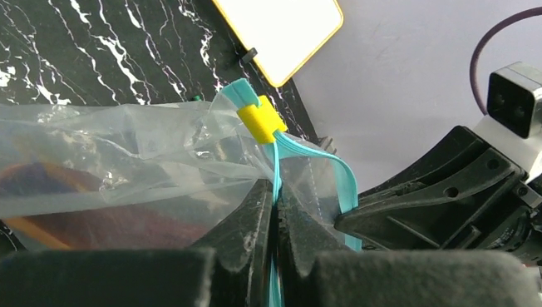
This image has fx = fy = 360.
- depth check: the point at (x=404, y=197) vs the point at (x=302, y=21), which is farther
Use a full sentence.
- Of the point at (x=404, y=197) and the point at (x=302, y=21), the more remote from the camera is the point at (x=302, y=21).
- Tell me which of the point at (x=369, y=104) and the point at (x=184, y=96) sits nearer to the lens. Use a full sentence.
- Weighing the point at (x=369, y=104) against the point at (x=184, y=96) for camera distance, the nearer is the point at (x=184, y=96).
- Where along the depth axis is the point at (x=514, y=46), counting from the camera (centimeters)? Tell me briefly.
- The depth of the point at (x=514, y=46) is 61.4 centimetres.
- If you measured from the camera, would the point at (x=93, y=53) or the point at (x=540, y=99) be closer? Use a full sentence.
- Out of the point at (x=93, y=53) and the point at (x=540, y=99), closest to the camera is the point at (x=540, y=99).
